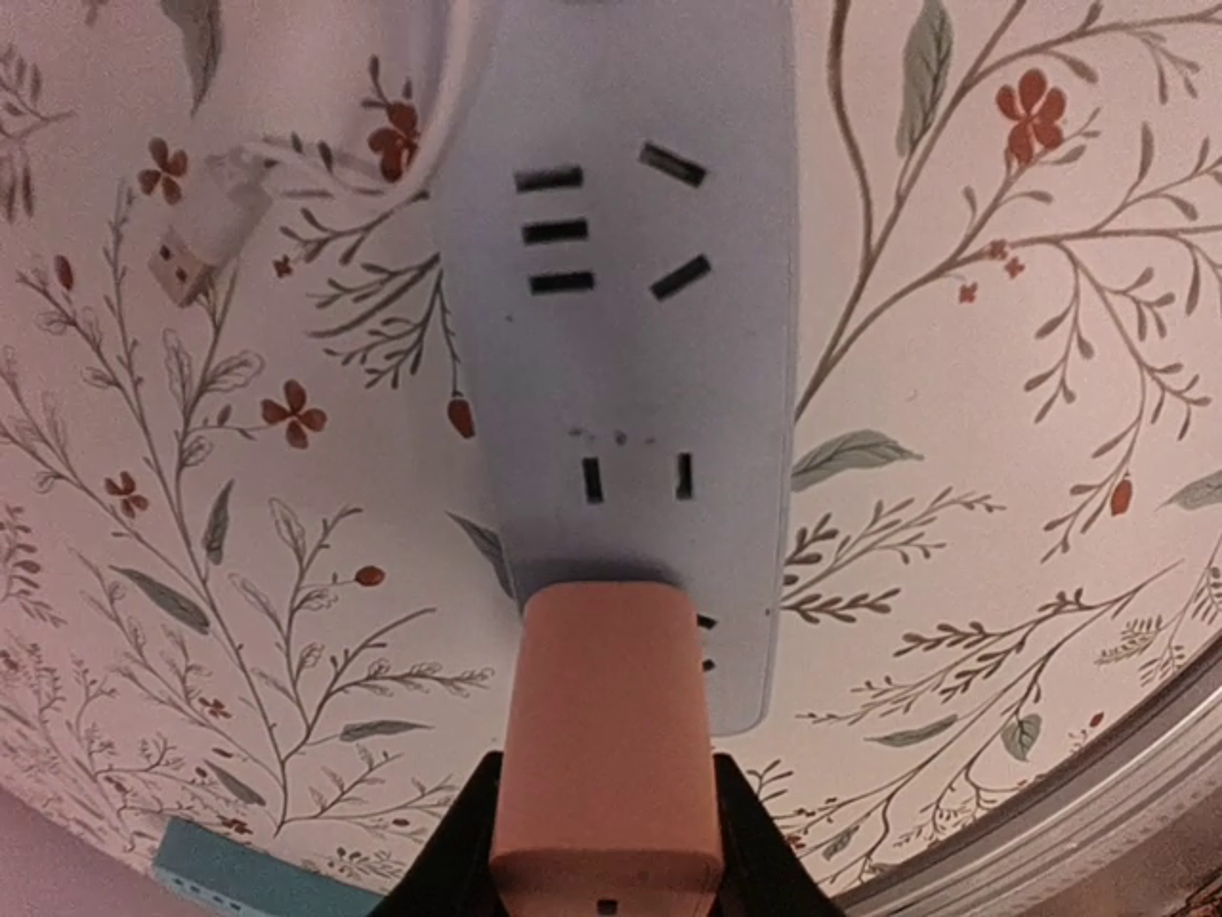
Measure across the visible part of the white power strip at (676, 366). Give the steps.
Physical size ≈ 4.2 cm
Edges: (466, 366), (793, 366)
Apparent size = 793 - 466 = 327 px
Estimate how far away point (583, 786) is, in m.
0.066
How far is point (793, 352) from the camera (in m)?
0.080
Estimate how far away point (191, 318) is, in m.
0.109
